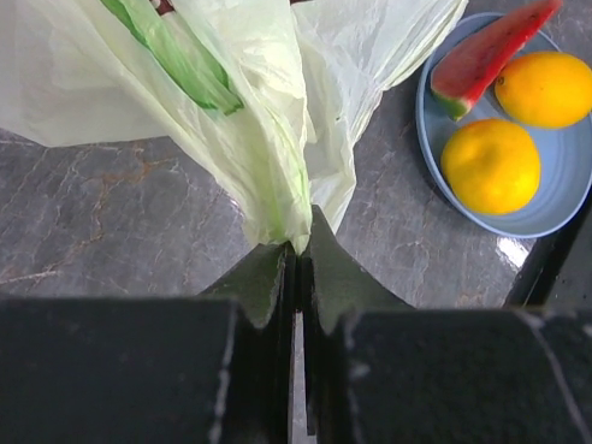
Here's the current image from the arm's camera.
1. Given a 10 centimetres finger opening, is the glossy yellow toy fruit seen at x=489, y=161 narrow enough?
Yes.
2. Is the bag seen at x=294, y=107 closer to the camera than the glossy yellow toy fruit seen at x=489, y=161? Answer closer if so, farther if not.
closer
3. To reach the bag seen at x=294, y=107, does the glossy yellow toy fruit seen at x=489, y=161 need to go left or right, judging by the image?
left
